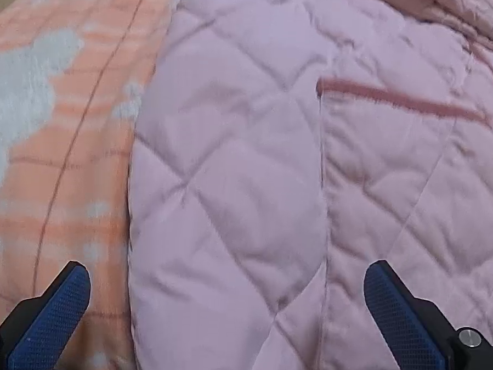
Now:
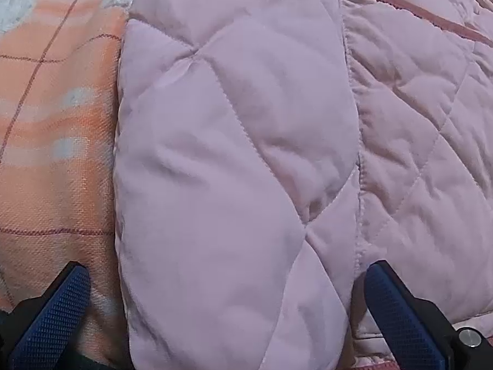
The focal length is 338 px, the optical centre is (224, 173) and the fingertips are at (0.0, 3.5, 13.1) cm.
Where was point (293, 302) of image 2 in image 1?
out of view
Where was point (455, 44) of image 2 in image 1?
[432, 129]
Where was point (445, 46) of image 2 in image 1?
[420, 136]
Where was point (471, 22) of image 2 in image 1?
[459, 89]
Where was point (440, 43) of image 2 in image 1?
[414, 134]
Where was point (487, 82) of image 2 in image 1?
[462, 163]
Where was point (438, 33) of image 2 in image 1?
[415, 122]
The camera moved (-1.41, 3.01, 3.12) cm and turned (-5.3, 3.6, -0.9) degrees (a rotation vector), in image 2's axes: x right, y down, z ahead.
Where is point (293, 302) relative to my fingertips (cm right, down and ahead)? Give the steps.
Same point in image 1: out of view, so can't triangulate
Depth by eye ≈ 8.4 cm
Right of the camera ≈ 1.8 cm
Down from the camera ≈ 3.4 cm
Offset = (right, down, depth) - fingertips = (1.8, 3.4, 8.4) - (0.0, 3.5, 13.1) = (1.8, -0.1, -4.7) cm
Between the fingers? maybe
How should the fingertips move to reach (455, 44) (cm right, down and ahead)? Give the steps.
Same point in image 1: (432, 129)
Lens distortion: too large to triangulate
Depth by eye ≈ 14.2 cm
Right of the camera ≈ 12.5 cm
Down from the camera ≈ -7.0 cm
Offset = (right, down, depth) - fingertips = (12.5, -7.0, 14.2) - (0.0, 3.5, 13.1) = (12.5, -10.5, 1.1) cm
Between the fingers? no
